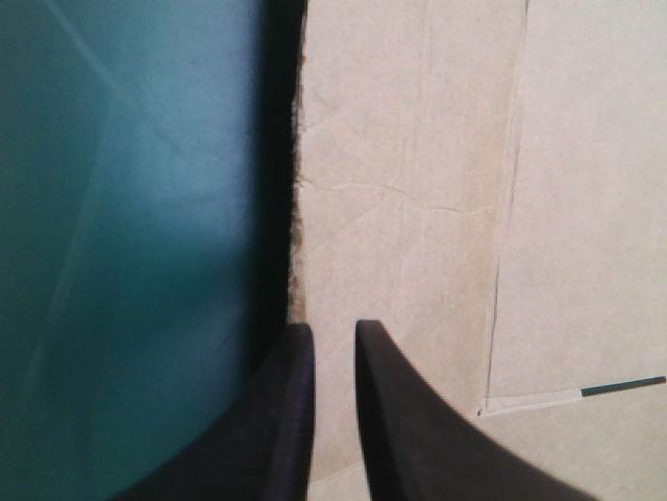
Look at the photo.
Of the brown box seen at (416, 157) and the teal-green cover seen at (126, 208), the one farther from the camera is the brown box.
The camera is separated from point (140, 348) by 164 mm.
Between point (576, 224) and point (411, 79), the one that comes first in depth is point (411, 79).
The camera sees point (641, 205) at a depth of 249 mm.
